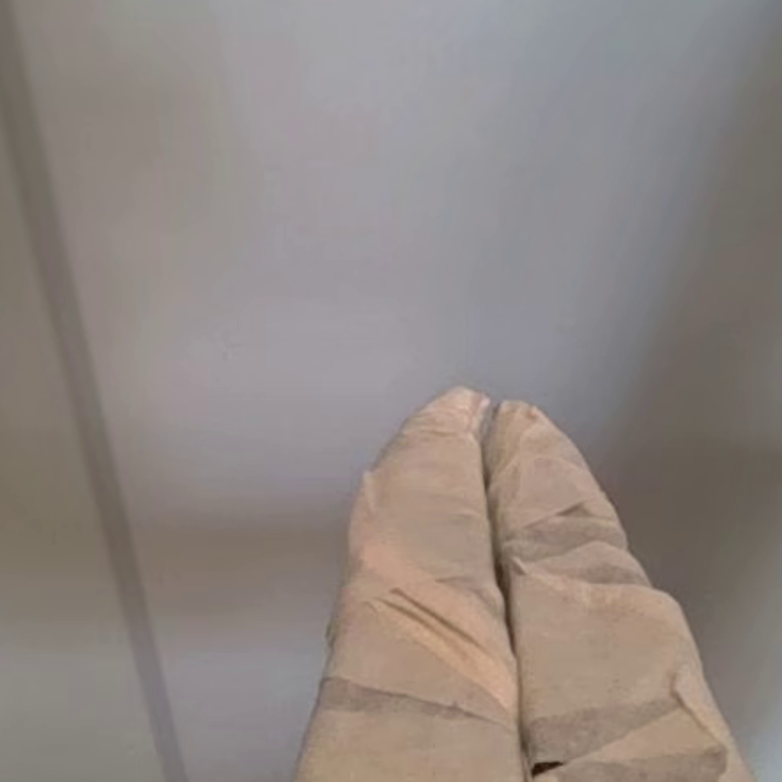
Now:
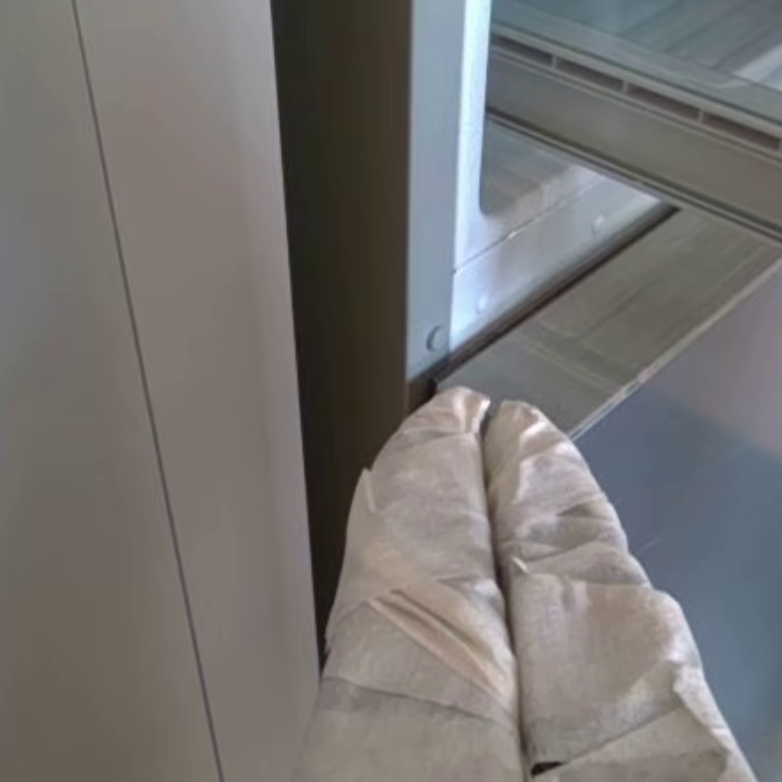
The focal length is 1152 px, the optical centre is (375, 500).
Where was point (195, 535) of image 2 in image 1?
out of view
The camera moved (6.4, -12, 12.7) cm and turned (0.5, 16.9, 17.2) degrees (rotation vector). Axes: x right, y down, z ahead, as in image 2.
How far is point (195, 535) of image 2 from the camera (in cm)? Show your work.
Match in image 1: out of view, so can't triangulate
Depth by eye: about 39.7 cm
